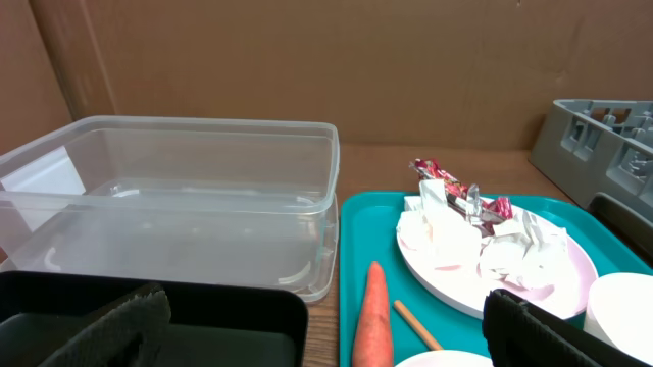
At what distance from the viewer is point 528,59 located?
0.535 m

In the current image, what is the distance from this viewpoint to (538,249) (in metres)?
0.316

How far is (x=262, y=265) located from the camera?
30.7cm

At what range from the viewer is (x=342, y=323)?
26.9 cm

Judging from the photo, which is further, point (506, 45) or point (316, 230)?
point (506, 45)

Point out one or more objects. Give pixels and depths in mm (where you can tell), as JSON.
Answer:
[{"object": "carrot", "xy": [372, 316], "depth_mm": 259}, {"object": "red wrapper", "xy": [448, 184]}, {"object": "clear tub", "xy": [174, 194]}]

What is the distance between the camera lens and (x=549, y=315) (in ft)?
0.245

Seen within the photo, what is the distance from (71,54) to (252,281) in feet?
1.917

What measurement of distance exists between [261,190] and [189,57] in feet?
0.997

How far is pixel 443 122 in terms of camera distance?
1.964 feet

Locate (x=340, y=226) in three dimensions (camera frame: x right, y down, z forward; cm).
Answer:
(1.5, 4.9, 38.5)

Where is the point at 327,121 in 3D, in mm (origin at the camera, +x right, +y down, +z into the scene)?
(-1, -117, 615)

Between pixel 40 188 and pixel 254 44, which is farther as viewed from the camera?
pixel 254 44

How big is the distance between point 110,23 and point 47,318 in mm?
499

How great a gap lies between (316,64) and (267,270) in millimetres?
386

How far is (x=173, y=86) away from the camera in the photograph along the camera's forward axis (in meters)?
0.607

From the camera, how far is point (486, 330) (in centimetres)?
9.5

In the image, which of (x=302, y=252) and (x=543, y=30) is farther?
(x=543, y=30)
